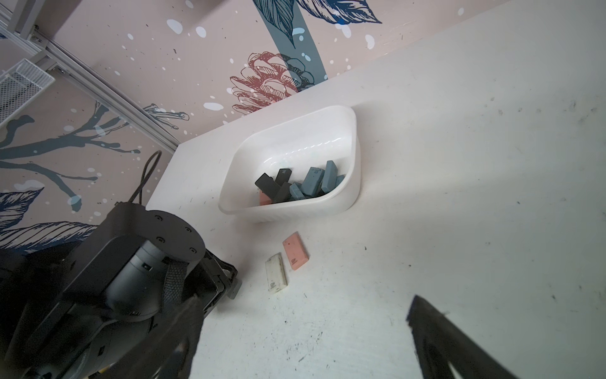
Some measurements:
Question: Work out how far the point at (555, 143) is from the camera's viewpoint. (in centimeters) Return JSON.
Answer: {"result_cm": 22.4}

Question: Work out how far the pink eraser near (295, 251) is from the camera's viewpoint. (in centimeters) Return JSON.
Answer: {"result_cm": 30.6}

Question: Work out how far the white eraser near (275, 272) is from the camera's viewpoint. (in centimeters) Return JSON.
Answer: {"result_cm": 30.5}

Question: Work out how far the point at (539, 286) is from the camera's viewpoint. (in centimeters) Return JSON.
Answer: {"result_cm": 18.1}

Question: Work out how far the point at (126, 233) is from the camera's viewpoint. (in centimeters) Return JSON.
Answer: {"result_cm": 14.2}

Question: Work out how far the point at (493, 91) is from the camera's viewpoint. (in centimeters) Return JSON.
Answer: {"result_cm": 28.6}

Question: The point at (278, 161) and the point at (426, 102): which is further from the camera? Return JSON.
Answer: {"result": "point at (278, 161)"}

Question: Quick one: depth of the point at (464, 102), in centimeters? Return JSON.
Answer: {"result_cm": 30.0}

